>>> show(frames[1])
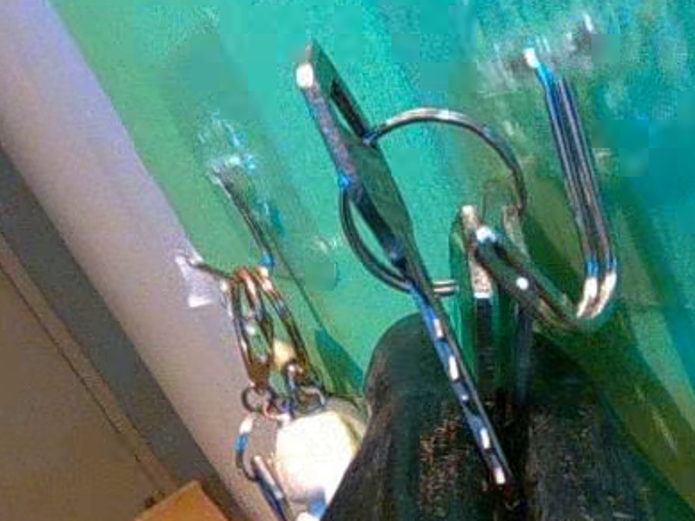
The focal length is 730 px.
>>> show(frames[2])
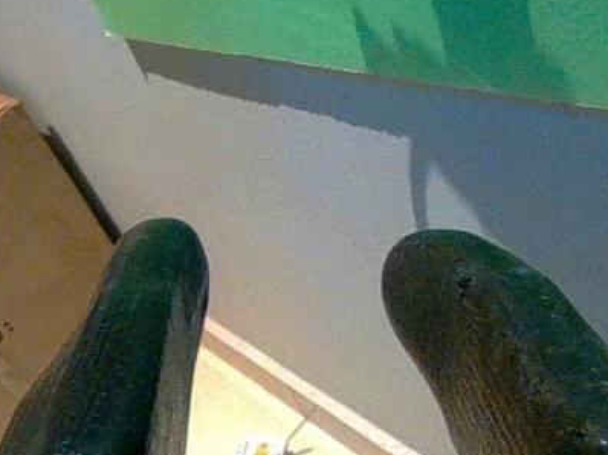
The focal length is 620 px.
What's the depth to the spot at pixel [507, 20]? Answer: I'd estimate 241mm.
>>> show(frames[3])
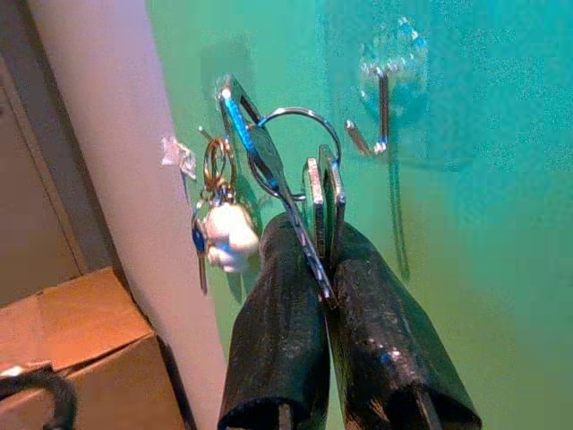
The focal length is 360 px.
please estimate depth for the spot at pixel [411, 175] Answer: Its depth is about 118mm.
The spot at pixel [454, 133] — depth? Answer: It's roughly 103mm from the lens.
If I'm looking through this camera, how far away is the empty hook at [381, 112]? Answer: About 120mm from the camera.
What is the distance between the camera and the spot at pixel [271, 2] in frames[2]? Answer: Its depth is about 329mm.
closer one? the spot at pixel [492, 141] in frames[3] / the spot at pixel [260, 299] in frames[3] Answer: The spot at pixel [260, 299] in frames[3] is the nearer one.
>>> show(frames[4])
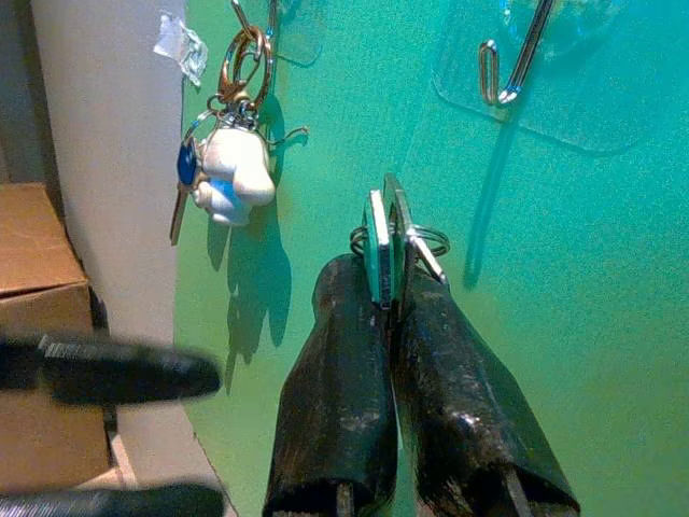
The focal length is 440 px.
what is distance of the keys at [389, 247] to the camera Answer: The camera is 78mm from the keys at [389, 247].
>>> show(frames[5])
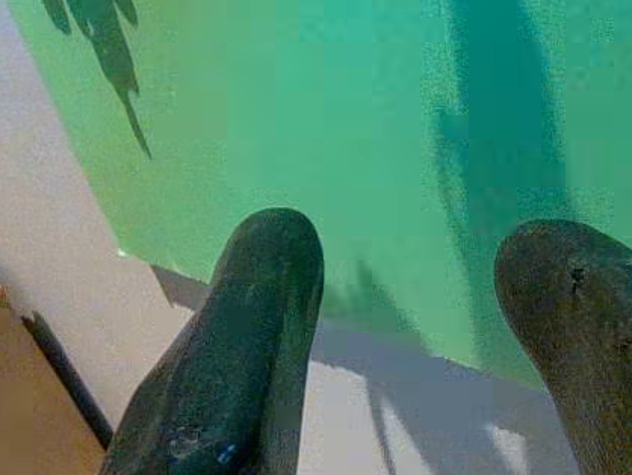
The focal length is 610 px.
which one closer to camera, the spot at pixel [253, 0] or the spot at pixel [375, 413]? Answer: It's the spot at pixel [253, 0].
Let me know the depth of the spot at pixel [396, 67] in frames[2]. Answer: 299mm.
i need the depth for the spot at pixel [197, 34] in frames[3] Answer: Roughly 199mm.
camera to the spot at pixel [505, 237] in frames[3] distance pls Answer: It's about 99mm away.
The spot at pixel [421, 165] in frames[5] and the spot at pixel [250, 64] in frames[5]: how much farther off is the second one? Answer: Roughly 34mm.
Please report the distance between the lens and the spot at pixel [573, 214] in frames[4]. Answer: 96mm, roughly.
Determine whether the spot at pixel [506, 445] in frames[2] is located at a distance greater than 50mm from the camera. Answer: Yes.
